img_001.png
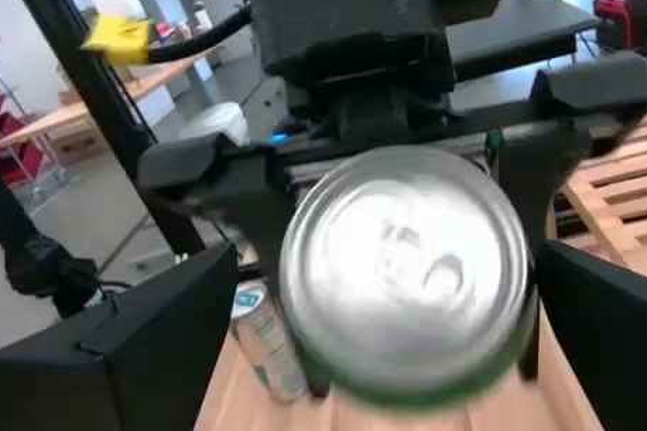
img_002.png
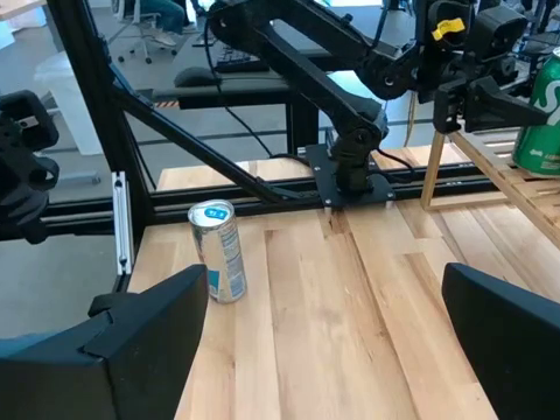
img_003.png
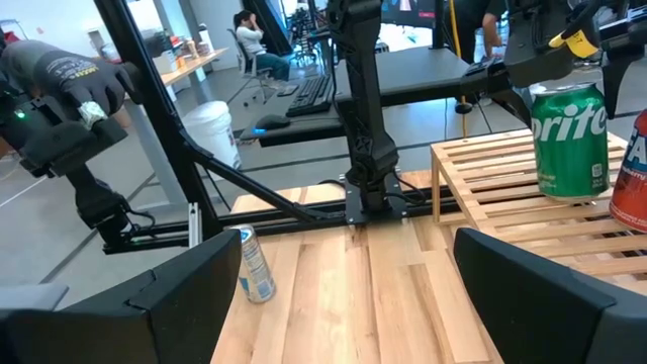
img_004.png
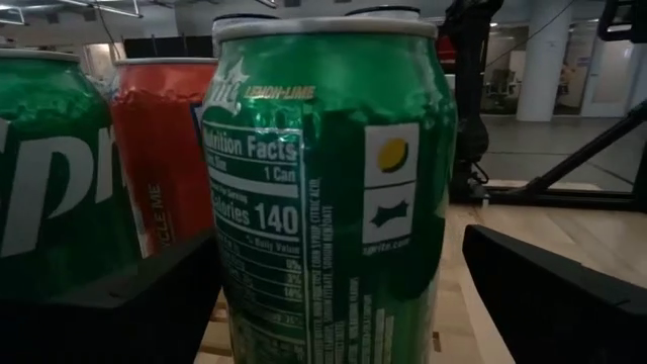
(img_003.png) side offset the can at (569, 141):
right by 25.4 cm
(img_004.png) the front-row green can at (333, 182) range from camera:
6.7 cm
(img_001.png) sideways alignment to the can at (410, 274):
right by 0.3 cm
